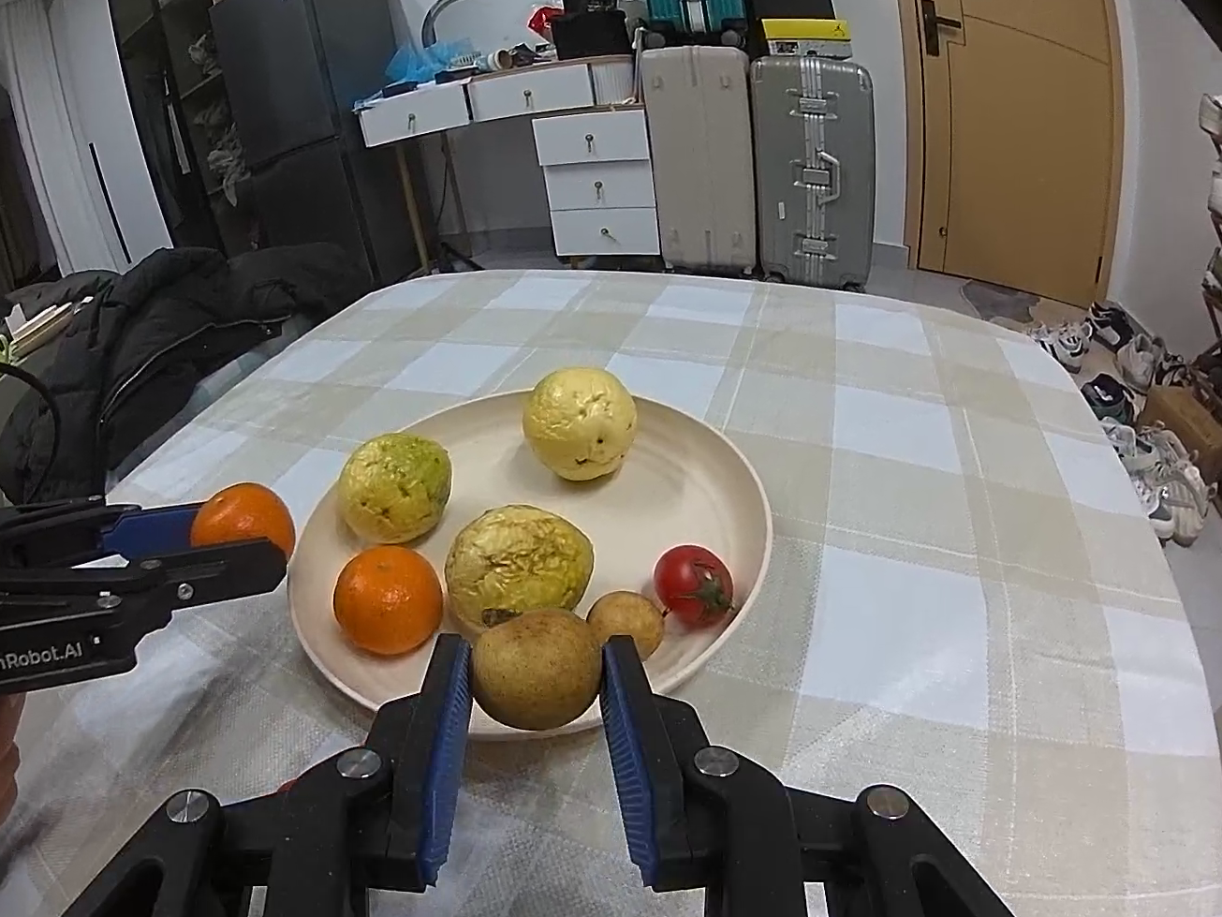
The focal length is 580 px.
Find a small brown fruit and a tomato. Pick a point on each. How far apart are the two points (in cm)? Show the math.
Small brown fruit: at (537, 667), depth ≈ 11.7 cm
Tomato: at (691, 585), depth ≈ 19.7 cm
Offset in the image plane ≈ 5.6 cm
Depth offset = 19.7 - 11.7 = 8.0 cm
Total distance = √(offset in the image plane² + depth offset²) = √(5.6² + 8.0²) = 9.8 cm
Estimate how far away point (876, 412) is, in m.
0.31
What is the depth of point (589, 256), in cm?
232.1
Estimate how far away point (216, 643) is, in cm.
24.5
